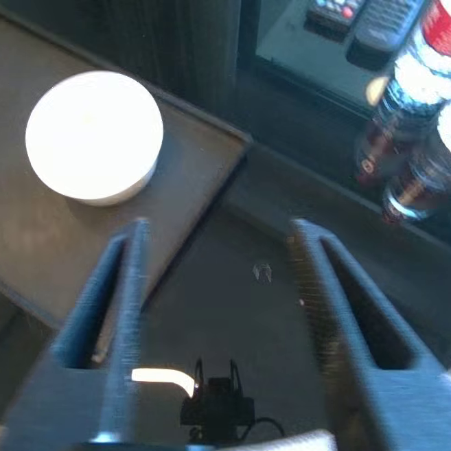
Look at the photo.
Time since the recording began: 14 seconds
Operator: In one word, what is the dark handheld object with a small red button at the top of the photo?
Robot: Remote
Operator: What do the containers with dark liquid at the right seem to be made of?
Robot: They seem to be made of clear plastic.
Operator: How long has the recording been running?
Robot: It has been running for 14 seconds.
Operator: For a two-finger grasp, how wide is the dish at (95,138) (centimetres)?
Robot: Around 12.4 cm.
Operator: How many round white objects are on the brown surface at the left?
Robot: Just one
